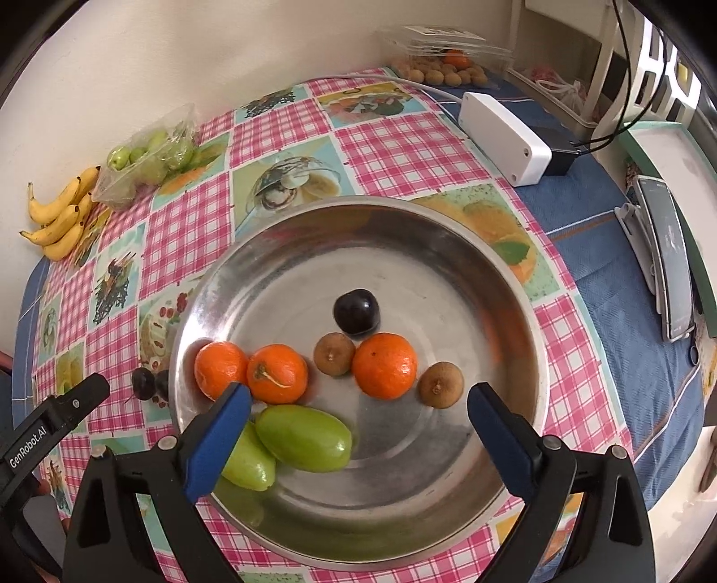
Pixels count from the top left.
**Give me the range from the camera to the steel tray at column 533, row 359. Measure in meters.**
0.129

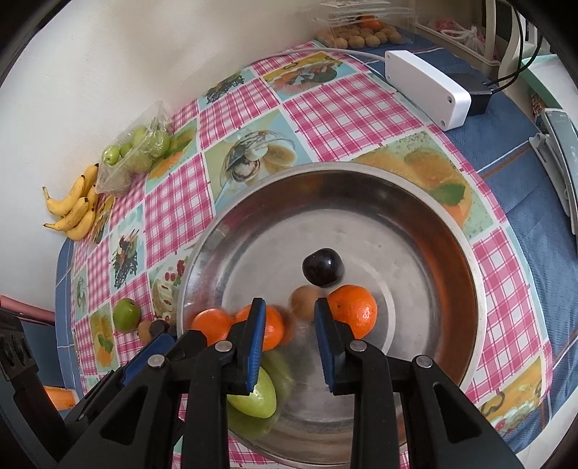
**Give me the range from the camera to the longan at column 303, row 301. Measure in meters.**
0.159

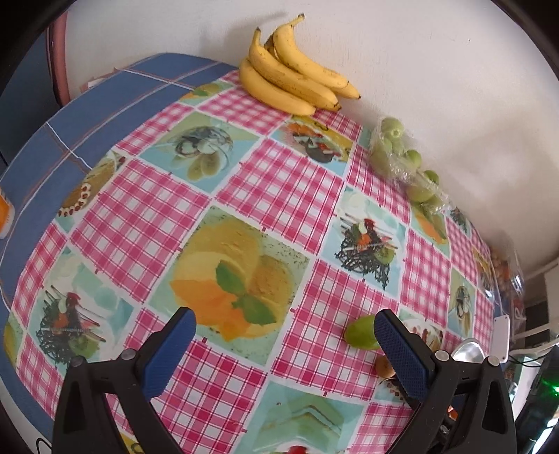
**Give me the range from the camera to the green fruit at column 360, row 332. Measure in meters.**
0.179

